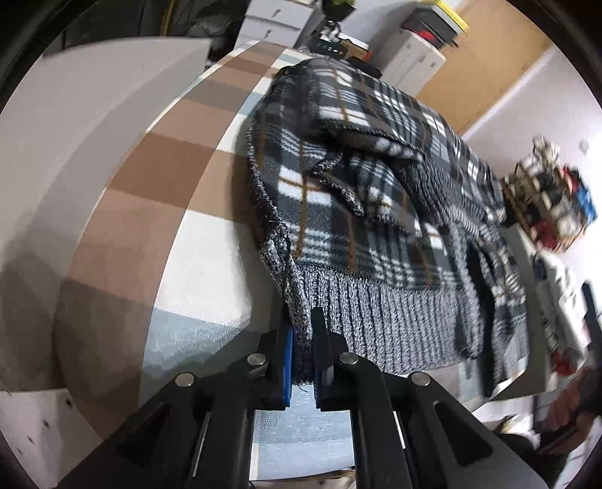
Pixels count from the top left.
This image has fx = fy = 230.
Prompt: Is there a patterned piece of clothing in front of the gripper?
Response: Yes, there is a plaid one.

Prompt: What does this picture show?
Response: A black two-fingered gripper is at the ribbed edge of a plaid knit garment lying on a checked surface.

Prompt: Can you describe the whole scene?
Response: A dark plaid garment with grey ribbed edging lies on a padded-looking surface covered in brown, white and pale blue checks, with a black gripper at its near edge. White drawers and assorted items are in the background, and a rack or basket of colourful things is off to the right. Part of a person's hand is visible at the right edge.

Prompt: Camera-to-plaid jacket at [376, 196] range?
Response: 12.9 cm from the camera.

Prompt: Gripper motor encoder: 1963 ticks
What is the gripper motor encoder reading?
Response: 1963 ticks

